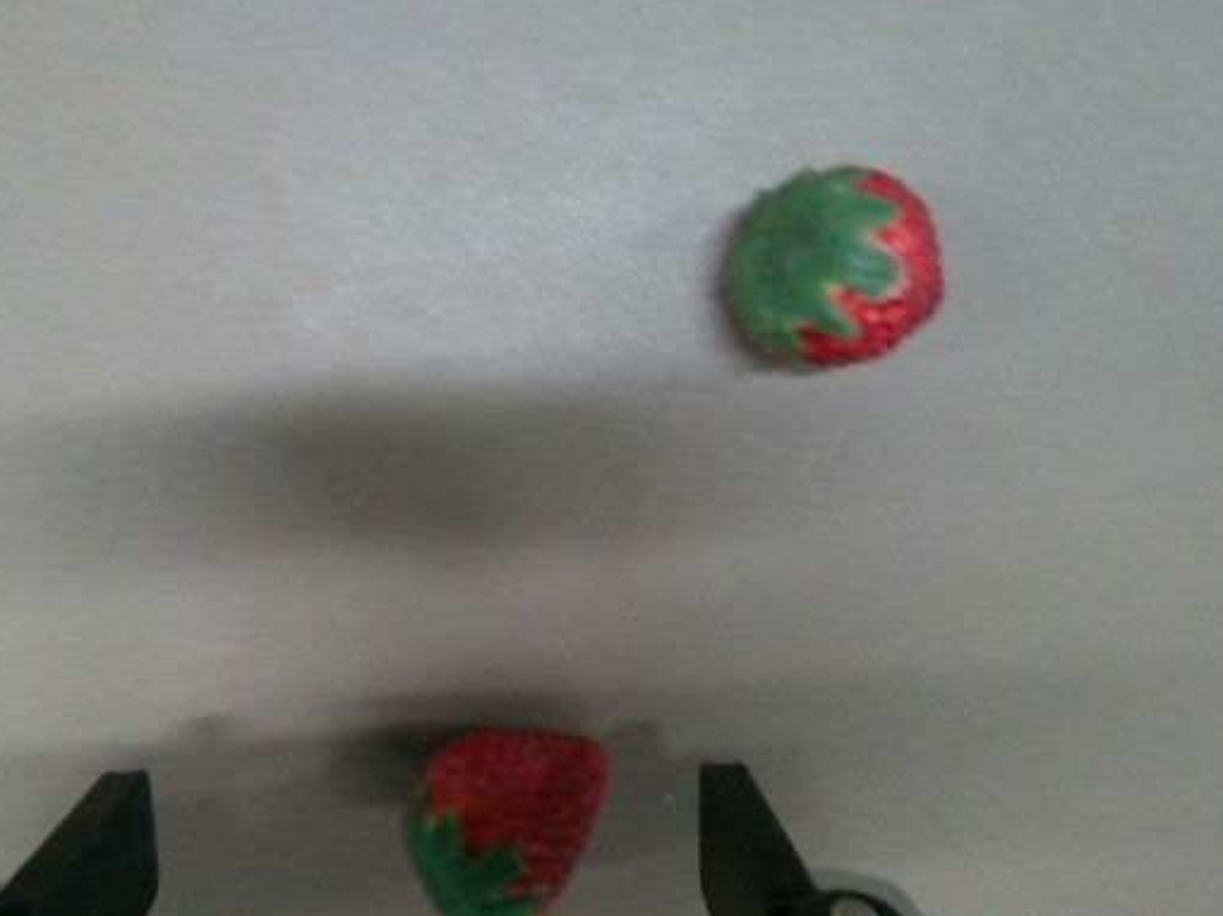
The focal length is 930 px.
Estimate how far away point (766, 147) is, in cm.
15.5
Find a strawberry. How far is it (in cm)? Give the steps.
Location: (509, 816)
Edge pixels: (416, 795), (582, 850)
Size in pixels = √((582 − 416)² + (850 − 795)²) = 175 px
True size ≈ 3.0 cm
Distance from the camera = focal length × true size / size in pixels = 930 × 3.0 / 175 = 15.9 cm
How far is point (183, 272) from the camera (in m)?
0.16
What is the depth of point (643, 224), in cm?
15.7
